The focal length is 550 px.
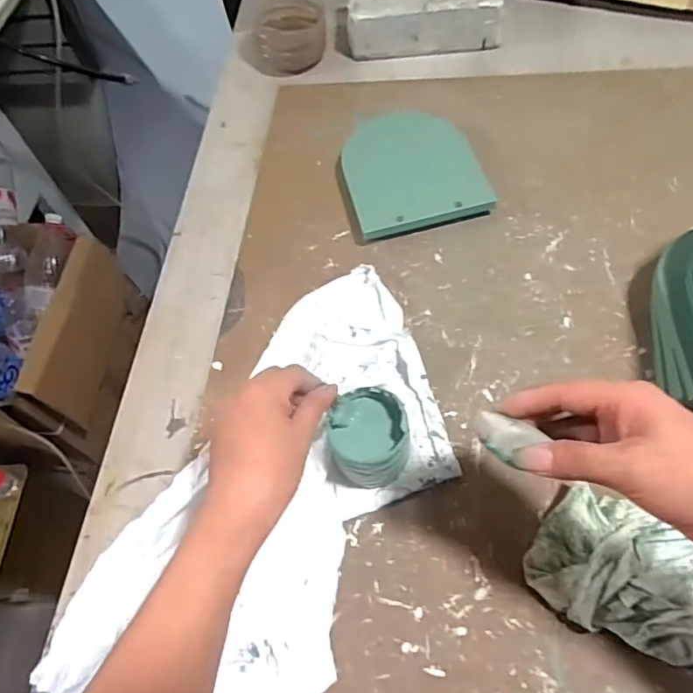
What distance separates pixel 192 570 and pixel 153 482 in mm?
220

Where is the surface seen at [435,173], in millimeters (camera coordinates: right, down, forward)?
(97, -188, 599)

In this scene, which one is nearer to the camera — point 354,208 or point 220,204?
point 354,208

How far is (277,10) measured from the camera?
78.8 cm

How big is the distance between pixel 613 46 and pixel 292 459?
73.3cm

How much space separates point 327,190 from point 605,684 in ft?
1.816

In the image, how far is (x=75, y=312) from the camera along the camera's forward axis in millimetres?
1295

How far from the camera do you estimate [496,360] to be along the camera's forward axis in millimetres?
519

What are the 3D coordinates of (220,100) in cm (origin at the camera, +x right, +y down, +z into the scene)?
(-17.8, -34.7, 78.3)

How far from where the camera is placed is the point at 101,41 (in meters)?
1.375

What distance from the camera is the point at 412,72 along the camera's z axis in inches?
31.49

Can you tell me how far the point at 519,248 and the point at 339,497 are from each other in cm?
32.5

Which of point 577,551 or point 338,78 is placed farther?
point 338,78

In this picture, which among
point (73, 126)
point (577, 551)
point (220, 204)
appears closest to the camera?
point (577, 551)

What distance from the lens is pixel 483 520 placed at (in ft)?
1.453

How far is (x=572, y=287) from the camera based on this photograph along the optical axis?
0.553 metres

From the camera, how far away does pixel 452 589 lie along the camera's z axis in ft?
1.365

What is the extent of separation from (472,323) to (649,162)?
31.1cm

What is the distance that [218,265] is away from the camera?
641 millimetres

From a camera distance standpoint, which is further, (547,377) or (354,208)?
(354,208)

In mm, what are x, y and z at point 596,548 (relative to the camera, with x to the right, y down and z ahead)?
(180, 145, 388)

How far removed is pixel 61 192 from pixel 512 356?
164.7 cm

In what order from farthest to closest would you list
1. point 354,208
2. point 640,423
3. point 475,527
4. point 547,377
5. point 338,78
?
point 338,78 > point 354,208 > point 547,377 > point 475,527 > point 640,423
